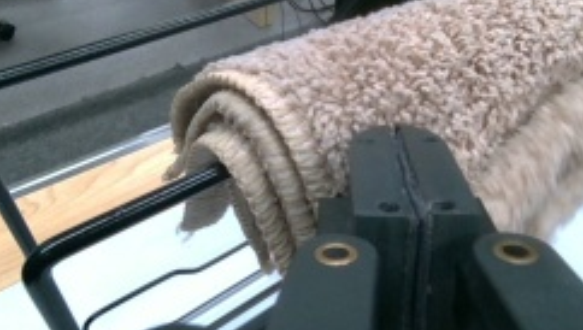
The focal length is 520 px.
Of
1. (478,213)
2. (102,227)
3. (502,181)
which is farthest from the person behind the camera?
(502,181)

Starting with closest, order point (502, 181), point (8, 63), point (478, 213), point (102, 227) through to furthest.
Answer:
1. point (478, 213)
2. point (102, 227)
3. point (502, 181)
4. point (8, 63)

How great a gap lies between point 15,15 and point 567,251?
69.17 inches

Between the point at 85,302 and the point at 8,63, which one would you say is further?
the point at 8,63

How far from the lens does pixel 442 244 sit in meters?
0.074

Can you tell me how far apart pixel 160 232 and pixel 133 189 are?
0.070 m

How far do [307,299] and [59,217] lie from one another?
42.4 centimetres

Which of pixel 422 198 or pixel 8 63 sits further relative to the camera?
pixel 8 63

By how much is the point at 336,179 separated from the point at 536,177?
0.060 meters

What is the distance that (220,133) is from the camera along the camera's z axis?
0.390ft

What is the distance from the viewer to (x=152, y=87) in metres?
1.495

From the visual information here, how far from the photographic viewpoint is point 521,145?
0.135 meters

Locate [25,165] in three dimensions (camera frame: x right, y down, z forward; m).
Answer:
(-0.618, -0.002, 1.273)

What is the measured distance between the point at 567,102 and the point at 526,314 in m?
0.104

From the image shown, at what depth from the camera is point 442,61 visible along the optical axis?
0.128 metres

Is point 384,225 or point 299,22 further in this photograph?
point 299,22

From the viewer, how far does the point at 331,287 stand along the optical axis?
0.201 ft

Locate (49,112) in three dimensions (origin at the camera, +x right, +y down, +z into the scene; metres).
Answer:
(-0.622, -0.139, 1.397)

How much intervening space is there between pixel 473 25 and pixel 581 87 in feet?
0.124

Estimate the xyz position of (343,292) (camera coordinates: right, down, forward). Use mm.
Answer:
(6, 15, 61)

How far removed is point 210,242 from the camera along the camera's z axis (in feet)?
1.344

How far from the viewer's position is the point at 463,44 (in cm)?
13.2

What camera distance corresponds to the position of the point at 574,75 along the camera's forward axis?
0.142 metres
